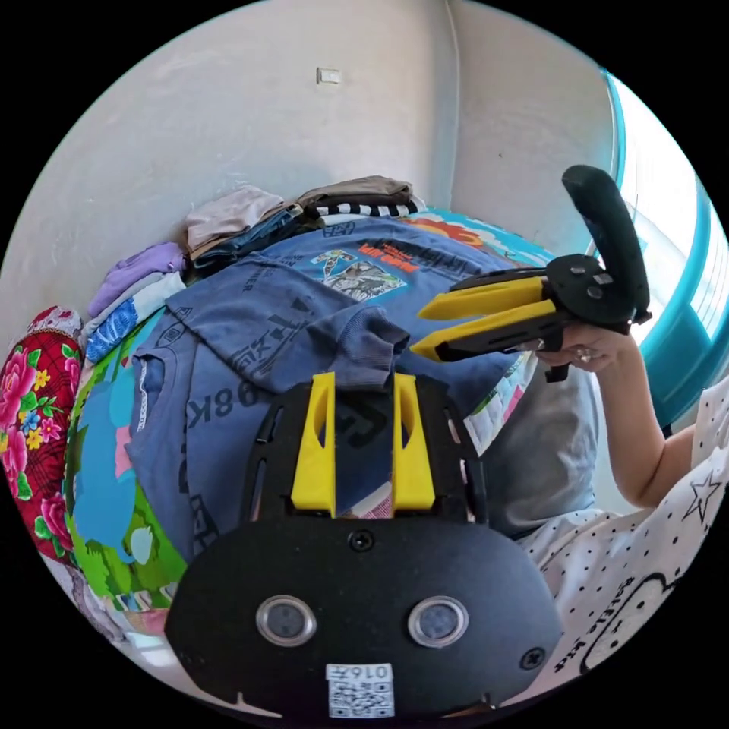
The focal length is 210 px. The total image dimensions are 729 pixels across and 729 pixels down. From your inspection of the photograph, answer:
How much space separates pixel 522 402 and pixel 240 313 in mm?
570

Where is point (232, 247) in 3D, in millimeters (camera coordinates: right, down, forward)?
(-375, -348, 473)

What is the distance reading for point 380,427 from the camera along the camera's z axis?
0.684ft

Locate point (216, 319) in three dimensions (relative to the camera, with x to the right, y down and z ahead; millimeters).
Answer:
(-296, -103, 357)

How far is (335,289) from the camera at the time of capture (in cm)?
35.4

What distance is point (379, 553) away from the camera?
4.2 centimetres

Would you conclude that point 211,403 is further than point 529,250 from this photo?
No

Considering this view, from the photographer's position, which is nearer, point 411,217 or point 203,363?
point 203,363

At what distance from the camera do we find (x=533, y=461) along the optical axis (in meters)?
0.317

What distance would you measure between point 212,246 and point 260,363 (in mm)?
472

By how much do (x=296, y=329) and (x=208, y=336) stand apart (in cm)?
17.7

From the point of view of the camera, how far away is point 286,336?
0.303 meters

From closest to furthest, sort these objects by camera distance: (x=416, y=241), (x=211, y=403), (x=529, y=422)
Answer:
(x=211, y=403) < (x=529, y=422) < (x=416, y=241)

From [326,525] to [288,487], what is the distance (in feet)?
0.071

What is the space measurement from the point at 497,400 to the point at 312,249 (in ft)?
1.786

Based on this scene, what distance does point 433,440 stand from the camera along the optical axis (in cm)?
8.0

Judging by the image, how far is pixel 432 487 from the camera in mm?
64

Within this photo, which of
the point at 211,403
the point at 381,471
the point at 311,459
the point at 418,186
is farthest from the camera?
the point at 418,186

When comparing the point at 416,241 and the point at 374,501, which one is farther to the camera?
the point at 416,241

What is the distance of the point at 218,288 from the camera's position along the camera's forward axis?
0.413 m

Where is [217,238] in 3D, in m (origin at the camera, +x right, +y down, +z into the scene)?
(-0.424, -0.377, 0.452)

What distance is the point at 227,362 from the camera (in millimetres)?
285

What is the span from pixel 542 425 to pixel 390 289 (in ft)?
1.249
